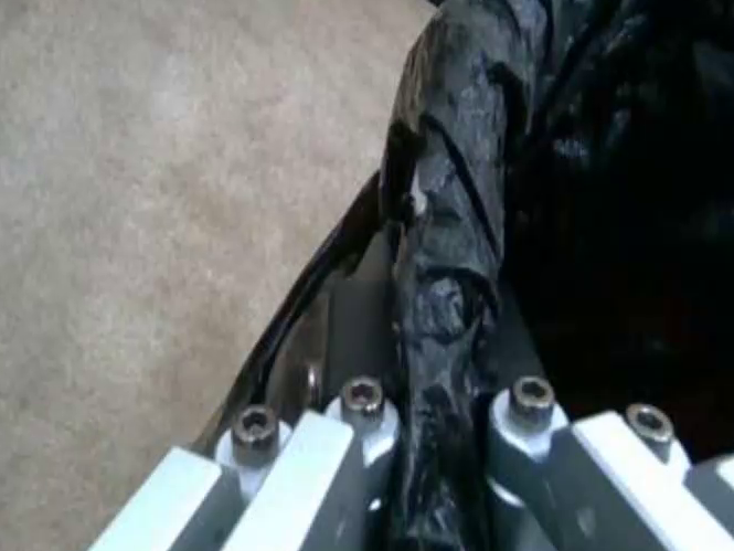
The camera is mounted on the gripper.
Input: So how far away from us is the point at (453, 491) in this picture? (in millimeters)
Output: The depth is 88mm.
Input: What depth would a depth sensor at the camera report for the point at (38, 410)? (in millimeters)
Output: Close to 389mm.
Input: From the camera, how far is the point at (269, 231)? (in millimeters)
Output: Estimated at 608mm.
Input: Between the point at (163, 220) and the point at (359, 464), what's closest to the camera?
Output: the point at (359, 464)
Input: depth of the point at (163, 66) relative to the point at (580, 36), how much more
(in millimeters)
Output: Around 510mm, I think.
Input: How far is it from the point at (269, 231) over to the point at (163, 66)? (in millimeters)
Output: Estimated: 216mm.
